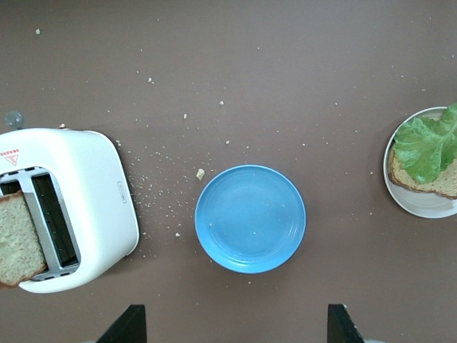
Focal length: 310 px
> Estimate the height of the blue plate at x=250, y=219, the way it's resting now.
18 mm.
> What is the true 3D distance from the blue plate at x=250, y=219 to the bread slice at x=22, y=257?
338 mm.
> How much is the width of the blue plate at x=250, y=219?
197 mm.
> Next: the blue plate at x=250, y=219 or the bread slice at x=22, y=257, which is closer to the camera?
The bread slice.
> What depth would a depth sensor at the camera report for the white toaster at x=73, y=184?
400 mm.
